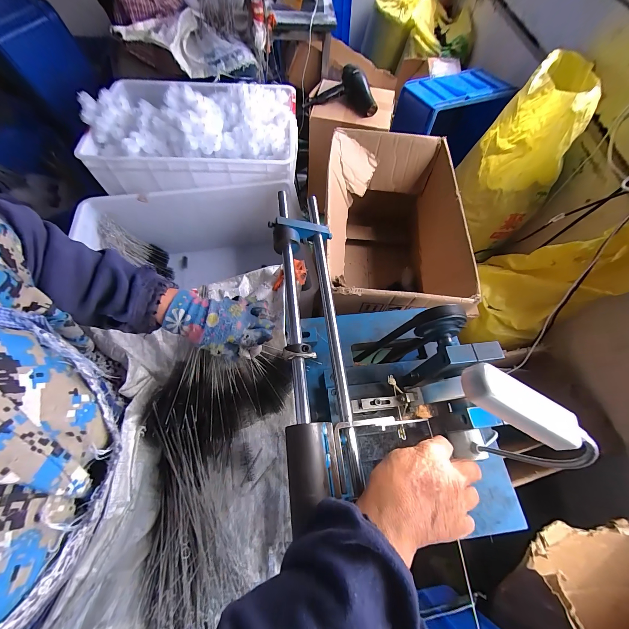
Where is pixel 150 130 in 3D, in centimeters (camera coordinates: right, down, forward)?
(-49.2, -55.2, 81.7)

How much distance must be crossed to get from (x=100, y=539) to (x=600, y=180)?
1.293 m

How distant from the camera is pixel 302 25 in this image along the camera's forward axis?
101.4 centimetres

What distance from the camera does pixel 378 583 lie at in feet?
0.605

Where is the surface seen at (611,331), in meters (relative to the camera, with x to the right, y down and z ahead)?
(0.815, 0.046, 0.748)

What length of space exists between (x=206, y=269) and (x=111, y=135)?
0.468 m

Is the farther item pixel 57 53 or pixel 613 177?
pixel 57 53

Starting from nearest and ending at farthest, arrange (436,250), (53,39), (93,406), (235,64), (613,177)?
1. (93,406)
2. (436,250)
3. (613,177)
4. (235,64)
5. (53,39)

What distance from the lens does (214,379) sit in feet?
1.291

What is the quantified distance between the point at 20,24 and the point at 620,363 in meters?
2.357

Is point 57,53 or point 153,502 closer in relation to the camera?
point 153,502

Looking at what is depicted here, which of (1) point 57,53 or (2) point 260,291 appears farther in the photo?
(1) point 57,53

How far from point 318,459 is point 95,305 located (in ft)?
1.010

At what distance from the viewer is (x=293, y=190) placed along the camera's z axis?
0.852m

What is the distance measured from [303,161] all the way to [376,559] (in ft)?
5.516

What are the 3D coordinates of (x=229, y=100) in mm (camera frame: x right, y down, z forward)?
(-270, -676, 862)

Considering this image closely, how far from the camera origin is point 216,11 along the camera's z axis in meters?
1.035

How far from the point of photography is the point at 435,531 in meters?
0.219

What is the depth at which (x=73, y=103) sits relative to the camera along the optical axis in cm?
119.4

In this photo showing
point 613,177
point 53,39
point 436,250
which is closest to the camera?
point 436,250

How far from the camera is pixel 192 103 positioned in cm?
79.5

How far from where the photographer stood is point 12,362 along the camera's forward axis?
17.1 centimetres

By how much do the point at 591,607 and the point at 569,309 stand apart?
0.732m
